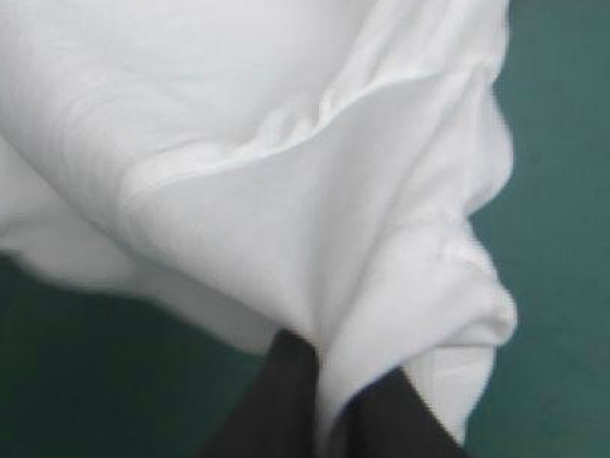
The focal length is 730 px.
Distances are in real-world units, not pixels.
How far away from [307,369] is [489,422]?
203 mm

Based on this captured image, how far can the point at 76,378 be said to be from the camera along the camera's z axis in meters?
0.31

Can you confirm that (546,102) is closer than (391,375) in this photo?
No

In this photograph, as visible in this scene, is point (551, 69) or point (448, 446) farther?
point (551, 69)

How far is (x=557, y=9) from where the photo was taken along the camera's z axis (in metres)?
0.28

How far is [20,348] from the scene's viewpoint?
1.027 feet

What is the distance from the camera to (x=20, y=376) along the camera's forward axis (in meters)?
0.31

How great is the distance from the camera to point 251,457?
8.2 cm

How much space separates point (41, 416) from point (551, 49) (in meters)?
0.25

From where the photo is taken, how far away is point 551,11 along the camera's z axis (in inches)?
10.94

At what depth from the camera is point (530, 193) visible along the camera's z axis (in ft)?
0.93

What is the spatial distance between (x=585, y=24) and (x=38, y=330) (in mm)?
251

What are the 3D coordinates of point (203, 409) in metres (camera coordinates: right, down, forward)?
(-0.041, 0.072, 0.302)

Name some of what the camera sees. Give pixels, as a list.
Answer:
- fabric (219, 88)

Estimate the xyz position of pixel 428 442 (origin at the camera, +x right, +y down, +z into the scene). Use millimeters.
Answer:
(14, 24, 86)

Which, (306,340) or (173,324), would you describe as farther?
(173,324)

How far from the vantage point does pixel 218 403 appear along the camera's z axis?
0.30 meters
